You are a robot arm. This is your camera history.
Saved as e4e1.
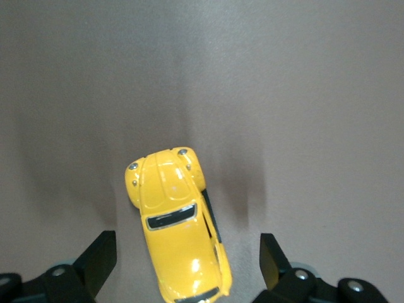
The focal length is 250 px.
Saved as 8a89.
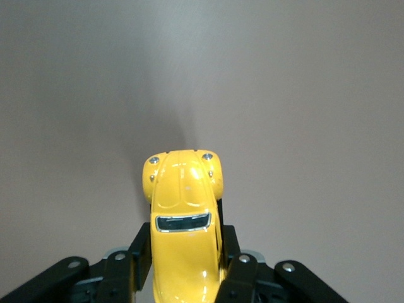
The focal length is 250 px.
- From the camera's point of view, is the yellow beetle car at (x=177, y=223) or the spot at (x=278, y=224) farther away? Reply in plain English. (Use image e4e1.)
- For the spot at (x=278, y=224) versus the yellow beetle car at (x=177, y=223), the deeper object is the spot at (x=278, y=224).
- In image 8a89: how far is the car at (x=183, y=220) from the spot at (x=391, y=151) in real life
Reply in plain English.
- The car at (x=183, y=220) lies at a distance from the spot at (x=391, y=151) of about 27.3 cm.
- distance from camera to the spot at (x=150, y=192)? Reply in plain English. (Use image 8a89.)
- The spot at (x=150, y=192) appears at a camera distance of 13.6 cm.
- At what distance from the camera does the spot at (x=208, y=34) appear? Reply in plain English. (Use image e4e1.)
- From where the picture was taken, the spot at (x=208, y=34) is about 16.5 cm away.
